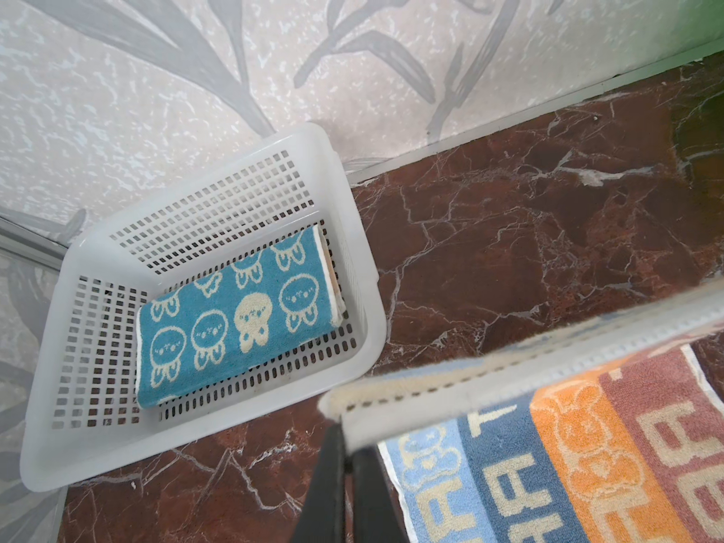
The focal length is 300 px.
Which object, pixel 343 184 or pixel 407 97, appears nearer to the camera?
pixel 343 184

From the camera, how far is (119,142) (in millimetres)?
350

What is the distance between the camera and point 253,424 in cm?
32.9

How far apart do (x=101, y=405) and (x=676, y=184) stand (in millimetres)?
635

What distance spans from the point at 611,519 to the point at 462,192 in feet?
0.99

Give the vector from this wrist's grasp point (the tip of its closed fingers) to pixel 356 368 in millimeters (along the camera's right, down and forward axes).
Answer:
(-1, 14, 124)

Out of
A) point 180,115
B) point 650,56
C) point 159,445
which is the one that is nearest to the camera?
point 159,445

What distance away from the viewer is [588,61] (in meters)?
0.38

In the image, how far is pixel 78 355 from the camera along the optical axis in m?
0.32

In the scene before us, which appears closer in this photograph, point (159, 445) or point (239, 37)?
point (159, 445)

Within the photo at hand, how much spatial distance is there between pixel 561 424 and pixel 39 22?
0.55 meters

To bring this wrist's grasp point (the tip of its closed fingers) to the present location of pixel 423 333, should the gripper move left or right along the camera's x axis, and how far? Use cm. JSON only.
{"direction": "right", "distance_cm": 6.7}

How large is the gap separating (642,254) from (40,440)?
58.4 centimetres

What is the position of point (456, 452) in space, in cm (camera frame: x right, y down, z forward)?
(8.2, 14.9, 27.2)

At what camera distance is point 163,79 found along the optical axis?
0.30 meters

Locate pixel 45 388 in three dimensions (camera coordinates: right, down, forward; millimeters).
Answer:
(-312, 108, 290)

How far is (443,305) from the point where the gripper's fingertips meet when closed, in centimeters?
25.0

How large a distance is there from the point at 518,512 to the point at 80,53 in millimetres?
535

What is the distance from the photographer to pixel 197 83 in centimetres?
31.5

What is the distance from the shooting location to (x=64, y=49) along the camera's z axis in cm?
26.7

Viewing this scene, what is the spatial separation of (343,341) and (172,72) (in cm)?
31.3

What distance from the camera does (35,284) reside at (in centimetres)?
44.2

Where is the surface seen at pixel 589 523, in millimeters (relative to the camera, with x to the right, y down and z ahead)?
(171, 178, 236)

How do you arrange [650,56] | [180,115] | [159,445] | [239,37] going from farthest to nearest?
[650,56] → [180,115] → [239,37] → [159,445]

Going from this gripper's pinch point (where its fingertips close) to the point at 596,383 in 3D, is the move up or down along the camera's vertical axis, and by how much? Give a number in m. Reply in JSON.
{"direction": "down", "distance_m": 0.039}

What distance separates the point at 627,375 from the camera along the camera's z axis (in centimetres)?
26.5

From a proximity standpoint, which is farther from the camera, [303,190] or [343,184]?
[303,190]
